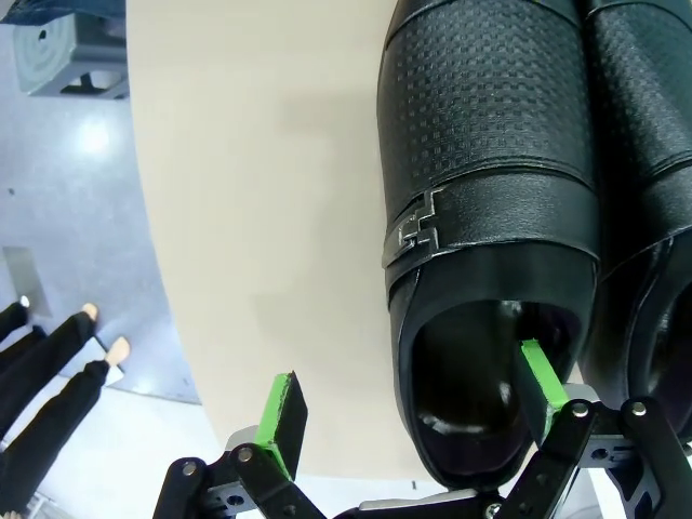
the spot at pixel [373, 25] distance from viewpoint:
16.6 cm.
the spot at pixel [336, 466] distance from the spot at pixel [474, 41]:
30.1 cm.
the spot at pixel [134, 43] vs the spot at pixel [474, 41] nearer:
The spot at pixel [474, 41].
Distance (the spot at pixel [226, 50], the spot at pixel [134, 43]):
6.4 cm.
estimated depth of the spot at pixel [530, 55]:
11.5 cm.
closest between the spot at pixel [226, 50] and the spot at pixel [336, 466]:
The spot at pixel [226, 50].
